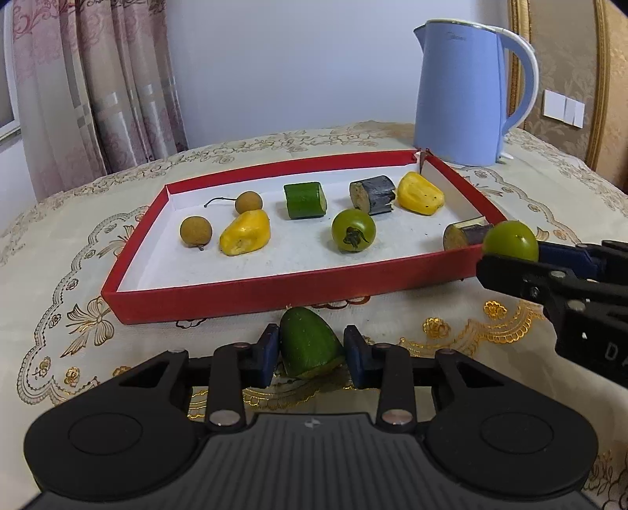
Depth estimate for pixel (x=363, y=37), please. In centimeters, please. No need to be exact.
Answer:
81 cm.
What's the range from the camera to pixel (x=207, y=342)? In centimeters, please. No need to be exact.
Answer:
18 cm.
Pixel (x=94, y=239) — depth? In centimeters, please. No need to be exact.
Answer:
30 cm.
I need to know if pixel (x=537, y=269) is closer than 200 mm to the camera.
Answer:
Yes.
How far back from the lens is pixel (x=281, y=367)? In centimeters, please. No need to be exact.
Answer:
16 cm.
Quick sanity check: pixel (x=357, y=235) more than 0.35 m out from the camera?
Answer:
No.
